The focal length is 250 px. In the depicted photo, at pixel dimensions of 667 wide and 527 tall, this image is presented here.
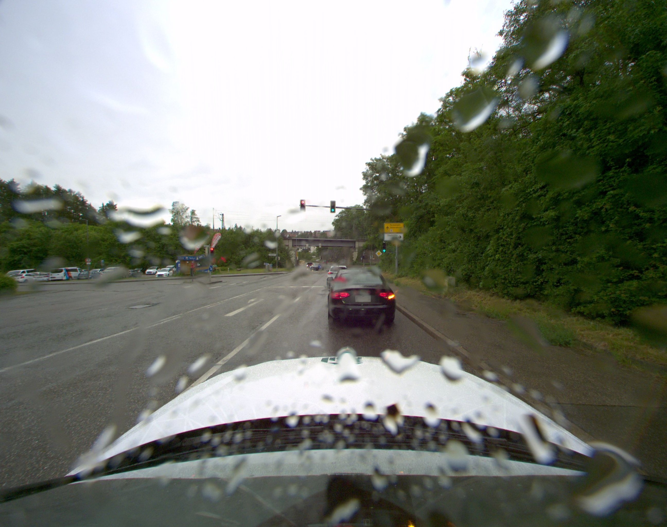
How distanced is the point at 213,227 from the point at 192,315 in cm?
7067

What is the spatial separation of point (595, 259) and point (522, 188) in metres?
2.92

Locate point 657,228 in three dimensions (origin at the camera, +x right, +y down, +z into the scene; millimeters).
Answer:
(5330, -547, 4169)

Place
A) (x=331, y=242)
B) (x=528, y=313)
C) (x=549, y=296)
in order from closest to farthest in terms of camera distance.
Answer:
(x=528, y=313)
(x=549, y=296)
(x=331, y=242)

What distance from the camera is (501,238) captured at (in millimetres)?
7931

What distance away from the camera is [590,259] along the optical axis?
4.98 meters

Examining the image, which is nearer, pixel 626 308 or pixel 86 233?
pixel 626 308

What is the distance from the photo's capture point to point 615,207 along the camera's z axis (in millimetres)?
4636

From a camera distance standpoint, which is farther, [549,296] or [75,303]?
[75,303]

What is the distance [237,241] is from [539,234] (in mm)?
61948

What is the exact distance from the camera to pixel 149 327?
624cm

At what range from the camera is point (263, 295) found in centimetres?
1251

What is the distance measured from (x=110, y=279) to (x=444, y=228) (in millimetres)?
41621

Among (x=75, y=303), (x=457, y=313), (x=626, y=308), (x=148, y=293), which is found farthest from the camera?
(x=148, y=293)

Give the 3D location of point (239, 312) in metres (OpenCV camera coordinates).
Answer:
(-3.23, 1.62, 8.19)

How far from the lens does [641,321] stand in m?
4.18

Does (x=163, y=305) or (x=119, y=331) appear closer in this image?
(x=119, y=331)

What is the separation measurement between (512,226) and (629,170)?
8.99 ft

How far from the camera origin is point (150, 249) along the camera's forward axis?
173 feet

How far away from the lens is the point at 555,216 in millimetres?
5887

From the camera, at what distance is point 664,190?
3965 mm

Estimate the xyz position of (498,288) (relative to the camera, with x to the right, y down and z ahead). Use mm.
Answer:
(5068, 837, 7867)

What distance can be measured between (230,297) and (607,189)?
12990 millimetres
